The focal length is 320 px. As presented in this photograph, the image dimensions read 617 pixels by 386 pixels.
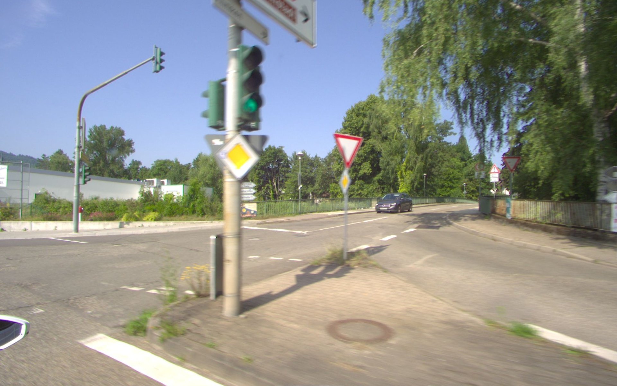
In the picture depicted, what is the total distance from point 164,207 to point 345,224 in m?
23.4

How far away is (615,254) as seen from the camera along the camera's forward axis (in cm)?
788

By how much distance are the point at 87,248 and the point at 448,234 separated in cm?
1281

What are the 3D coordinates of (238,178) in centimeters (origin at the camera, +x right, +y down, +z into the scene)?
(-86, -24, 385)

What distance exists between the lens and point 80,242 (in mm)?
11822

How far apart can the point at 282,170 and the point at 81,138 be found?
5059 cm

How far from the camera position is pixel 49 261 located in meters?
8.29

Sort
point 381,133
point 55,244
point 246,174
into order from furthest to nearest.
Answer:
point 381,133, point 55,244, point 246,174

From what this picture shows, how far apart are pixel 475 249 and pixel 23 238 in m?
17.3

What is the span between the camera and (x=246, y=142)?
3.94 m

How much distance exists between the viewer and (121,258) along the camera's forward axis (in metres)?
8.64

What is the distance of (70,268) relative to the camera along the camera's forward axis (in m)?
7.47

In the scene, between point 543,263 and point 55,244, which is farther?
point 55,244

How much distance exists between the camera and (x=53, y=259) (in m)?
8.54

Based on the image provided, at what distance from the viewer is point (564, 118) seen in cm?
1088

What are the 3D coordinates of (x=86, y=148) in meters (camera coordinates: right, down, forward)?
(-11.04, -2.39, 15.70)

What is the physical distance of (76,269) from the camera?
732 centimetres

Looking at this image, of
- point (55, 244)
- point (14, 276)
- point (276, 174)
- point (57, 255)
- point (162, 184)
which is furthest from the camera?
point (162, 184)

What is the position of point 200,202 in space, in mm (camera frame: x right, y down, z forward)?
(-11126, 342, 32232)

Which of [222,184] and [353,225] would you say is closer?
[353,225]

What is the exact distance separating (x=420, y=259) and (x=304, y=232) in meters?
6.11

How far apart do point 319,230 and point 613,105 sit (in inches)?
422

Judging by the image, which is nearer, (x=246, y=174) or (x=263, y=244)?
(x=246, y=174)
